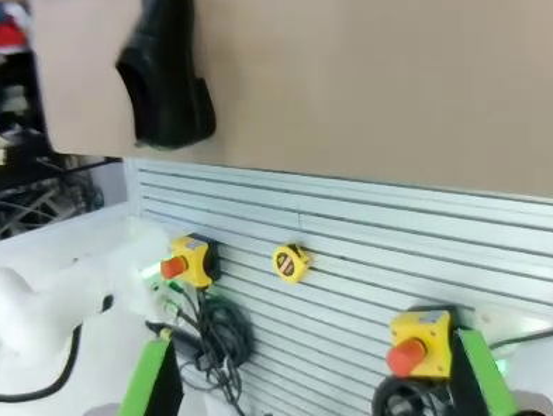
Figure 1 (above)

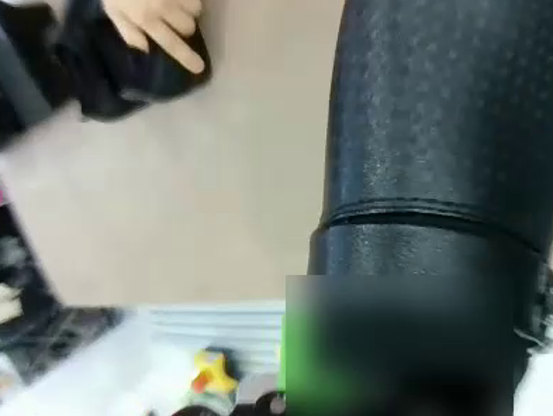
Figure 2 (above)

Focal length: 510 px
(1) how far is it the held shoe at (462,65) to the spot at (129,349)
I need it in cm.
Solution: 242.2
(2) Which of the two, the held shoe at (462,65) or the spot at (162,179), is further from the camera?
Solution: spot at (162,179)
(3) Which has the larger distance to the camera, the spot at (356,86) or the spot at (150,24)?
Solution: spot at (150,24)
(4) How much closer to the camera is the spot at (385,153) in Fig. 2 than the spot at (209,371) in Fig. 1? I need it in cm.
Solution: 93.0
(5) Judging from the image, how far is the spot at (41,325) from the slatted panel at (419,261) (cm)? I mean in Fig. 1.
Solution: 64.4
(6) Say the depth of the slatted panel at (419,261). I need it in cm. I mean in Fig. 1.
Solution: 64.8
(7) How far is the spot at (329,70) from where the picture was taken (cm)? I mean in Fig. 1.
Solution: 49.5
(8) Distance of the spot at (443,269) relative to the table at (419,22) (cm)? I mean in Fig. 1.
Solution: 33.3
